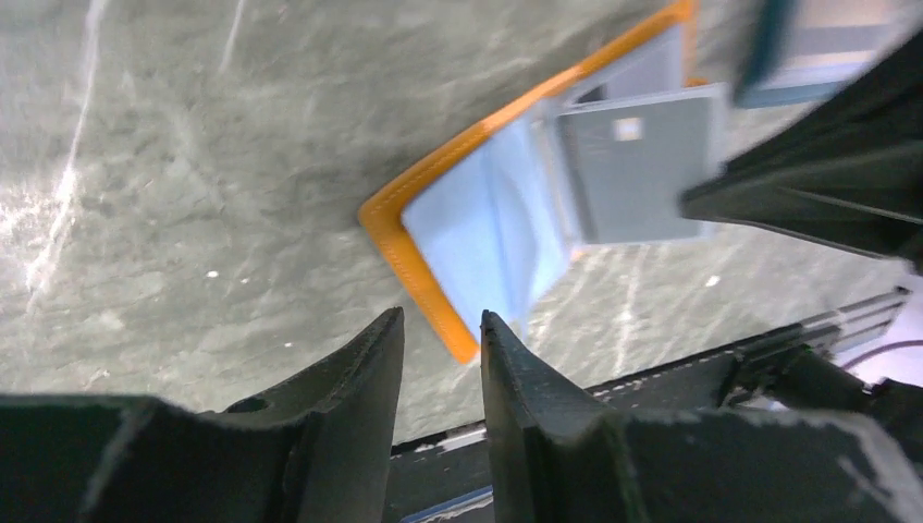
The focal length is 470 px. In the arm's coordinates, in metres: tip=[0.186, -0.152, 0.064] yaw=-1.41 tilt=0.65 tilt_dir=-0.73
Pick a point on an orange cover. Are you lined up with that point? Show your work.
Orange cover: at (379, 213)
Spot straight below the gripper: (378, 251)
Error right in the image ≈ 0.002 m
Error up in the image ≈ 0.017 m
Image right, in the arm's axes = (cos(yaw), sin(yaw)) = (cos(-1.41), sin(-1.41)) = (0.160, -0.987)
Image up, in the arm's axes = (-sin(yaw), cos(yaw)) = (0.987, 0.160)
Move = error right * image right + error up * image up = 0.002 * (0.160, -0.987) + 0.017 * (0.987, 0.160) = (0.017, 0.001) m
Target = tip + move = (0.186, -0.152) + (0.017, 0.001) = (0.203, -0.151) m
Distance to move = sqrt(0.017^2 + 0.001^2) = 0.017 m
Lined up (within 0.02 m)? 0.017 < 0.02, so yes
